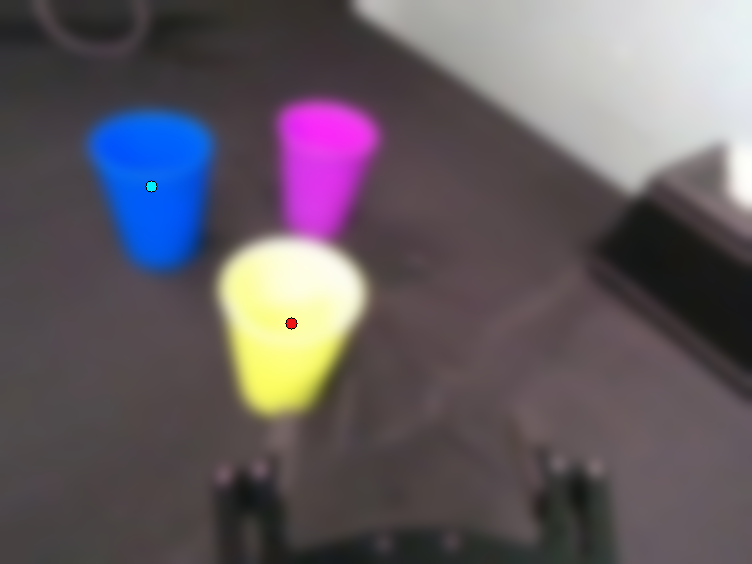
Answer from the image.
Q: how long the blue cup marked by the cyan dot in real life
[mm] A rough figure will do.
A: 93
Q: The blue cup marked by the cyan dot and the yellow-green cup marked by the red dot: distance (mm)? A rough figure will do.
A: 104
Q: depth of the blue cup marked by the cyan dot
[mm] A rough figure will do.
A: 272
